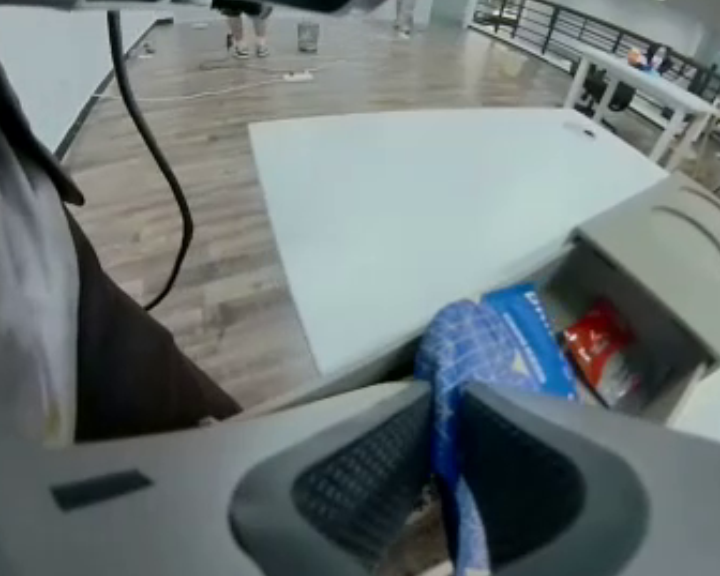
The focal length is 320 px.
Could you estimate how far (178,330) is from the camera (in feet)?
3.42

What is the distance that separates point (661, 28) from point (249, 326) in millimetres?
6139

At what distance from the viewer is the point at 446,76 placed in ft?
8.85

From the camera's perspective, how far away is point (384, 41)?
3.35m

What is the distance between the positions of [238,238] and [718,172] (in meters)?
4.46

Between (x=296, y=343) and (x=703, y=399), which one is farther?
(x=296, y=343)

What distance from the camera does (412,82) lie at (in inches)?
97.76

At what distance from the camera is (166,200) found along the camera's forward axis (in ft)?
4.61

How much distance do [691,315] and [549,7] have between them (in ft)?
19.93

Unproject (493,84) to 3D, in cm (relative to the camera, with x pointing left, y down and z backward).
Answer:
(-129.3, -208.0, -268.5)

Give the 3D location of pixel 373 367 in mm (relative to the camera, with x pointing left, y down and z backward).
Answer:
(-5, 35, -146)

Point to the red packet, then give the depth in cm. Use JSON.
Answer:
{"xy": [598, 356], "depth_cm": 16.5}

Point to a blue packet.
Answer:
(459, 365)

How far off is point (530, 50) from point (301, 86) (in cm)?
412.2

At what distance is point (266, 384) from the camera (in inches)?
37.68

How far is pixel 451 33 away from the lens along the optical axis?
4220 millimetres

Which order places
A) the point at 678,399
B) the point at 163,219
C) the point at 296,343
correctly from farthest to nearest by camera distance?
the point at 163,219
the point at 296,343
the point at 678,399

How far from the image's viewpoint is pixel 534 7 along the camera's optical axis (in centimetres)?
345.0

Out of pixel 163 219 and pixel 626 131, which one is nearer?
pixel 163 219
